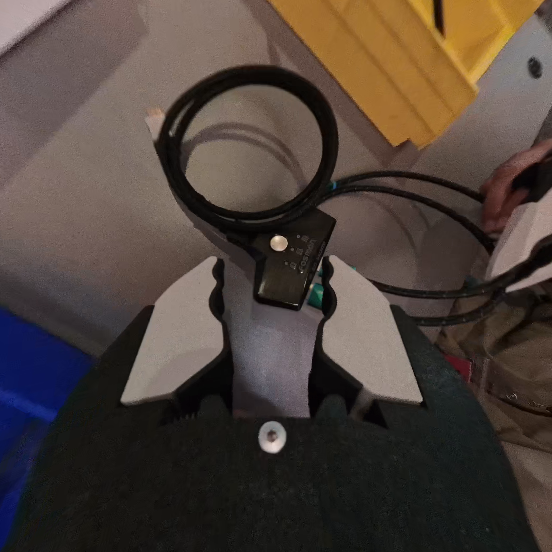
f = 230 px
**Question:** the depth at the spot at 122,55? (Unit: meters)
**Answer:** 0.218 meters

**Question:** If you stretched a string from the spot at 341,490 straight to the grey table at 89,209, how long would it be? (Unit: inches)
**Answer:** 10.4 inches

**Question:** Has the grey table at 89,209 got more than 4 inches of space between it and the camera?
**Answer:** yes

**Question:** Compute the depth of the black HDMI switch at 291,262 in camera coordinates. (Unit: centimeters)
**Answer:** 17.7 centimeters

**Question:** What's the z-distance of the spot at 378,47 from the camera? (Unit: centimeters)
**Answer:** 22.1 centimeters

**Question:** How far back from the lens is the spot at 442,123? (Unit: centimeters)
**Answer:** 23.5 centimeters

